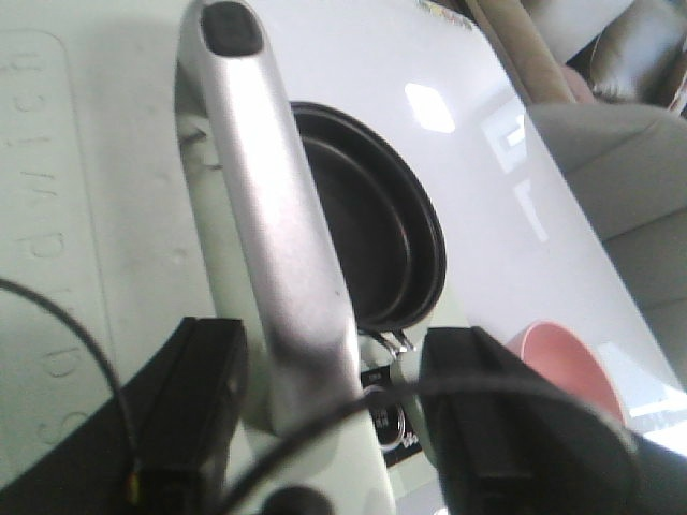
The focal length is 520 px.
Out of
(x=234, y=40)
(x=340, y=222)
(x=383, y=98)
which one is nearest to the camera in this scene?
(x=234, y=40)

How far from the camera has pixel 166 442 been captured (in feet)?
0.250

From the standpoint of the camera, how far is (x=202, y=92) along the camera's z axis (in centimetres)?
19.4

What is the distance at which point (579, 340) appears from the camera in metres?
0.470

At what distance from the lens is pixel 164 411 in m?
0.082

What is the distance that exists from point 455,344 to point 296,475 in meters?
0.084

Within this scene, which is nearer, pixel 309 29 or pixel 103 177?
pixel 103 177

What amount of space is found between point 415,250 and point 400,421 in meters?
0.136

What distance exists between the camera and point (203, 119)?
0.198 meters

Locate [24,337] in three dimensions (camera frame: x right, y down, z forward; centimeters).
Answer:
(-10.4, 3.4, 17.2)

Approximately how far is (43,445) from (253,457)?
0.067m

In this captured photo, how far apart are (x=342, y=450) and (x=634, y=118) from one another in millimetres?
785

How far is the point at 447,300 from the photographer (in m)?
0.379

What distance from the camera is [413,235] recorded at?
1.252 ft

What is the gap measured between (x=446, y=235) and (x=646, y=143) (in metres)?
0.429

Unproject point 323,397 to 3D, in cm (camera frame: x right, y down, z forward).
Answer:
(-0.6, 4.8, 15.4)

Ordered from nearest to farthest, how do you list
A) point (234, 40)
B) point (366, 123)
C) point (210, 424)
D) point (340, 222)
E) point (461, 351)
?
point (210, 424)
point (461, 351)
point (234, 40)
point (340, 222)
point (366, 123)

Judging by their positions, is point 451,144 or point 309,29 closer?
point 309,29

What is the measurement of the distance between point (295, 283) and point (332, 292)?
0.039 feet

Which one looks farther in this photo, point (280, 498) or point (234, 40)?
point (234, 40)

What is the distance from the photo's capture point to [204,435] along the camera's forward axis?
7.9 cm

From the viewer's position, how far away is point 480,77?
0.783m

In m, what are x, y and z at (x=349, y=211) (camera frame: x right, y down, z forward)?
(0.003, -0.015, 0.363)
